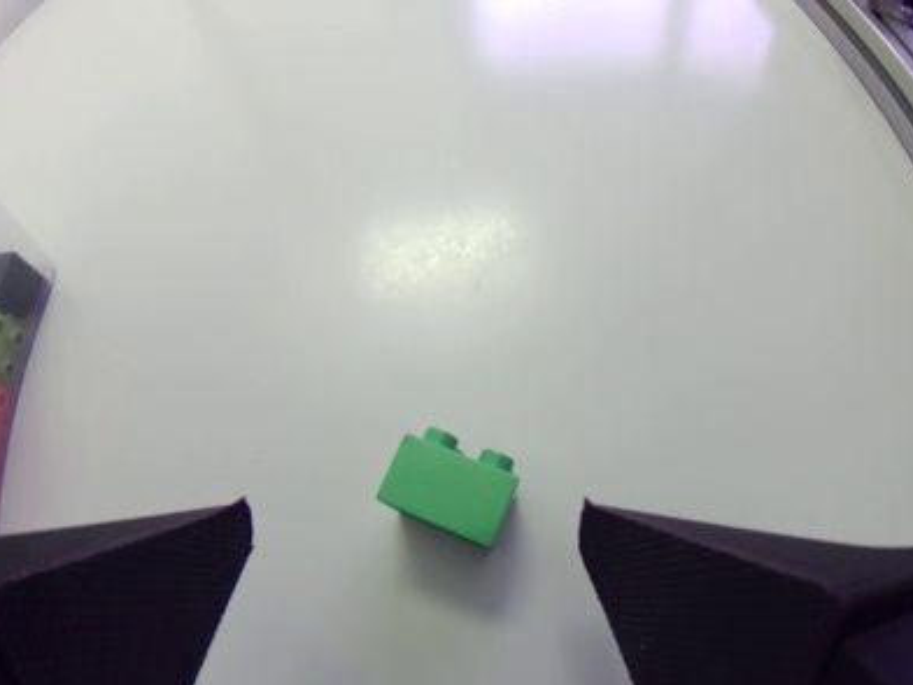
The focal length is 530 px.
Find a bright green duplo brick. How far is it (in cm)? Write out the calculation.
Pixel: (453, 488)
Opposite edges: (393, 459), (509, 508)
Size in the image = √((509 - 393)² + (508 - 459)²) = 126 px
Actual size ≈ 3.2 cm
Distance from the camera = focal length × actual size / size in the image = 530 × 3.2 / 126 = 13.5 cm
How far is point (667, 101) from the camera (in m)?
0.20
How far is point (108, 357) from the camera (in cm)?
20.1
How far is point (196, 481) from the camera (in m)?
0.17
